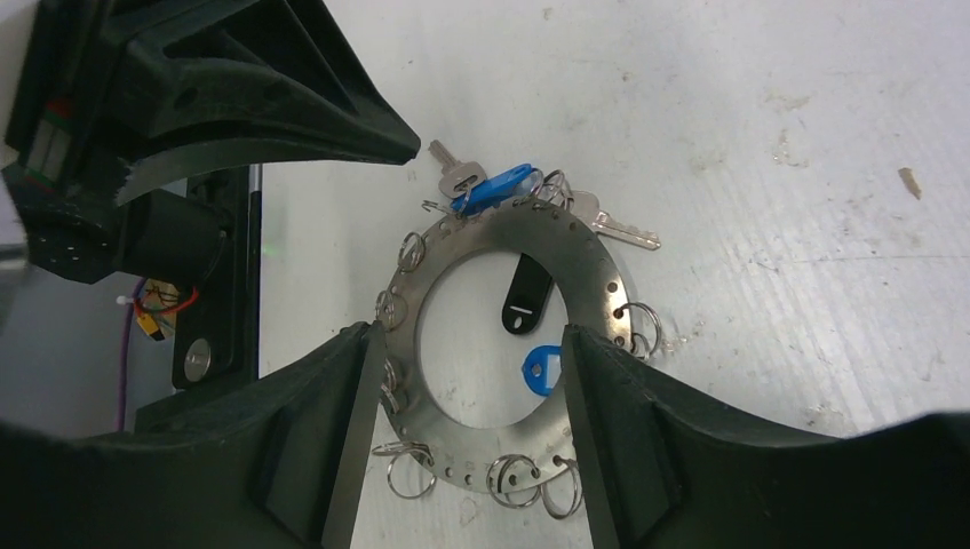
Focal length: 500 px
Vertical direction of the blue key near (497,188) from the blue tag near (540,366) in the frame: up
Direction to move the gripper sideways, away from the blue tag near (540,366): left.
The blue key near (497,188) is, relative to the gripper in this image, on the right.
